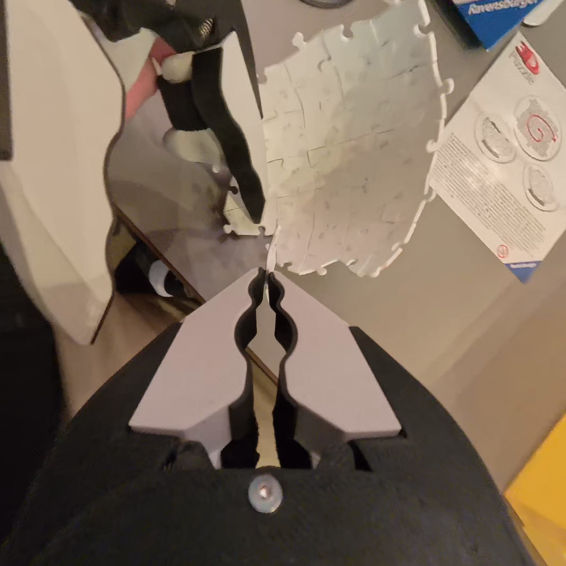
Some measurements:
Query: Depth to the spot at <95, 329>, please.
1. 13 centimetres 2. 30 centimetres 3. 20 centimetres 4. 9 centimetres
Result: 4.
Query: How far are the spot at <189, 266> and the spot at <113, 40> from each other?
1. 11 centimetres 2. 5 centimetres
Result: 1.
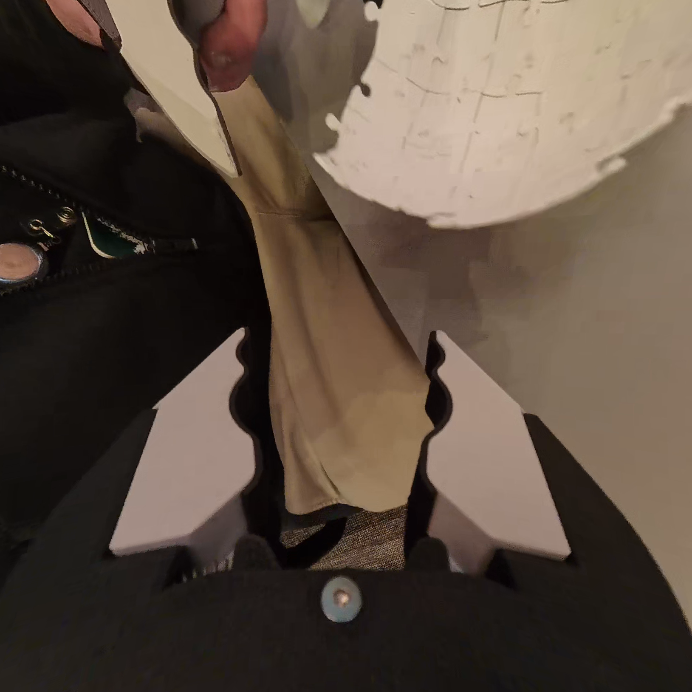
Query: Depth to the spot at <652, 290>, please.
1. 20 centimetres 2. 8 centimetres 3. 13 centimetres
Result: 3.
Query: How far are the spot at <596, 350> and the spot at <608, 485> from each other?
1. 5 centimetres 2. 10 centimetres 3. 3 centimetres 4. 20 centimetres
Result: 1.
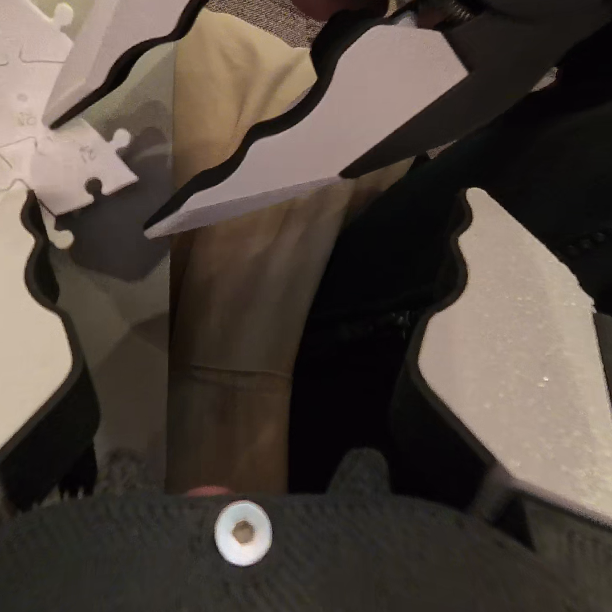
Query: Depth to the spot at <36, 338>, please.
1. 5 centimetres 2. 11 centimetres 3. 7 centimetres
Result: 3.
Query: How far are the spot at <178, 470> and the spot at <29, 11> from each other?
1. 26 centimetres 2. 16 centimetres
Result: 2.
